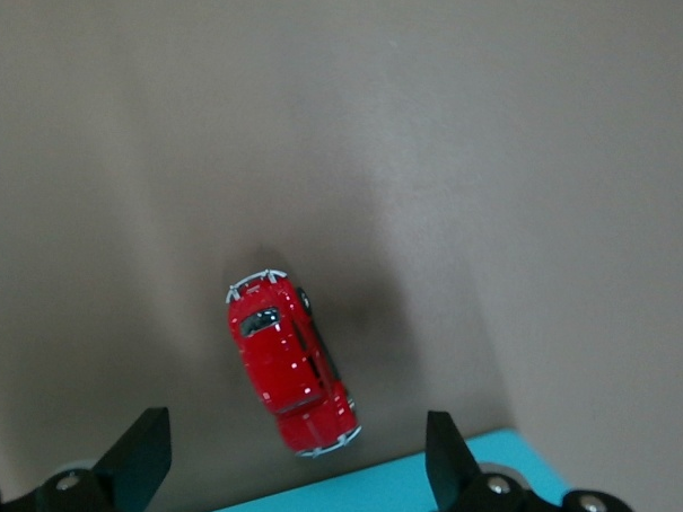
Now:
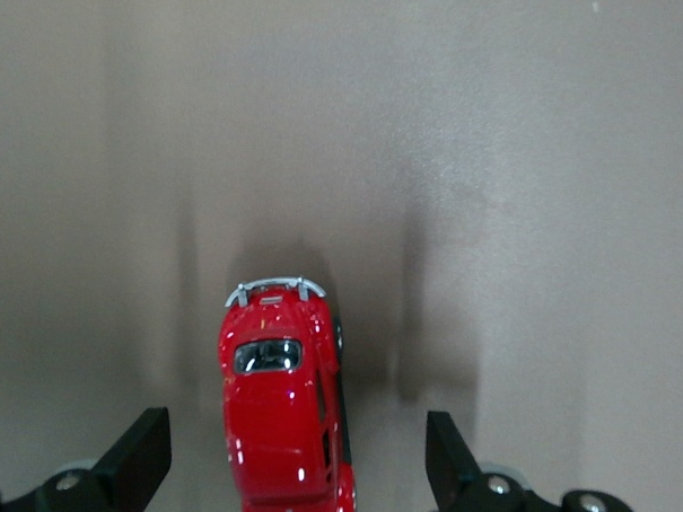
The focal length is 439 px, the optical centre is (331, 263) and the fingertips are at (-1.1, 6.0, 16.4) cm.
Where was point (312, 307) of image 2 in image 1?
[280, 285]
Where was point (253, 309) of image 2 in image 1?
[244, 299]
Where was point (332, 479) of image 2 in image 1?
[324, 385]
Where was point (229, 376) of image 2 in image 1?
[240, 342]
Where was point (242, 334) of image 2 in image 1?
[241, 315]
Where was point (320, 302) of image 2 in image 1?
[284, 281]
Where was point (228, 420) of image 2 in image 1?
[249, 365]
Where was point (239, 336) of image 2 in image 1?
[240, 317]
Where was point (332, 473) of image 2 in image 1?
[323, 381]
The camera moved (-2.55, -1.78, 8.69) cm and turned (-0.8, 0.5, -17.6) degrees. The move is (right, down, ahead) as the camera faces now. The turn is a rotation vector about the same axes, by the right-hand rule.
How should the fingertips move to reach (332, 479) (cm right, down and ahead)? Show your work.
In image 1: (324, 385)
Lens distortion: small
With the camera's turn undone = (324, 385) rotated by (0.8, -0.5, 17.6) degrees = (285, 370)
Parallax in y = 370 − 479 = -109 px
Pixels from centre = 370 − 263 = 107 px
Depth = (focal length × move down − pixels from centre × move ahead) ÷ parallax = (439 × (-1.78) − 107 × 8.69) ÷ (-109) = (-781.42 − 929.83) ÷ (-109) = -1711.25 ÷ (-109) = 15.7 cm
Right of the camera = (x − centre x) × depth ÷ focal length = (332 − 331) × 15.7 ÷ 439 = 0.0 cm
Down from the camera = (y − centre y) × depth ÷ focal length = (479 − 263) × 15.7 ÷ 439 = 7.7 cm
Offset = (right, down, depth) − fingertips = (0.0, 7.7, 15.7) − (-1.1, 6.0, 16.4) = (1.1, 1.7, -0.7) cm
Would closing now pinch that exact spot? maybe
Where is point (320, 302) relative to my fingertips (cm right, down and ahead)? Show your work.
In image 1: (284, 281)
Lens distortion: small
With the camera's turn undone = (284, 281) rotated by (0.8, -0.5, 17.6) degrees = (278, 259)
Parallax in y = 259 − 302 = -43 px
Pixels from centre = 259 − 263 = -4 px
Depth = (focal length × move down − pixels from centre × move ahead) ÷ parallax = (439 × (-1.78) − (-4) × 8.69) ÷ (-43) = (-781.42 − (-34.76)) ÷ (-43) = -746.66 ÷ (-43) = 17.4 cm
Right of the camera = (x − centre x) × depth ÷ focal length = (320 − 331) × 17.4 ÷ 439 = -0.4 cm
Down from the camera = (y − centre y) × depth ÷ focal length = (302 − 263) × 17.4 ÷ 439 = 1.5 cm
Offset = (right, down, depth) − fingertips = (-0.4, 1.5, 17.4) − (-1.1, 6.0, 16.4) = (0.7, -4.5, 1.0) cm
Would closing now pinch that exact spot? no
